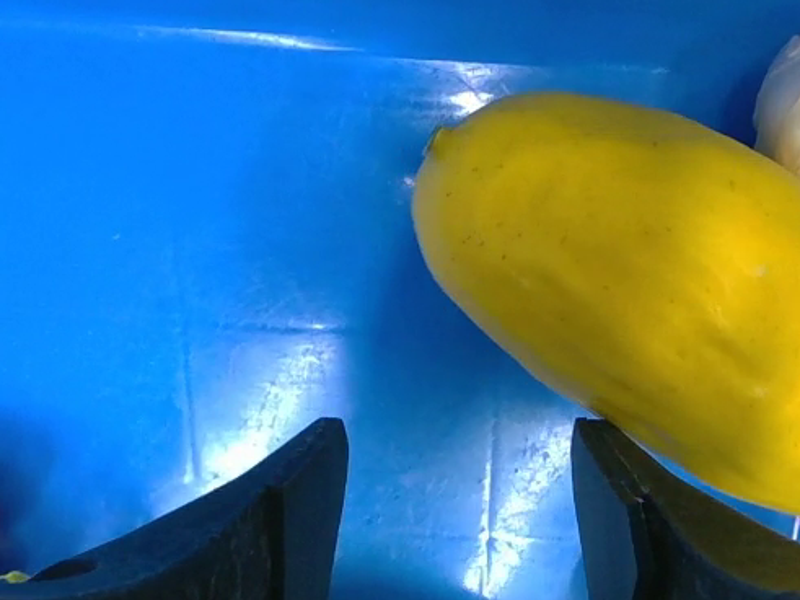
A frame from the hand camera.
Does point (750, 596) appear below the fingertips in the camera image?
Yes.
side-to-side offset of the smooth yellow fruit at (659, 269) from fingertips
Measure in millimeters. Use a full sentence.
The TCP must translate sideways to align with the smooth yellow fruit at (659, 269), by 32 millimeters right.
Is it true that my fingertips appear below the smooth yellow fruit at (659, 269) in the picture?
Yes.
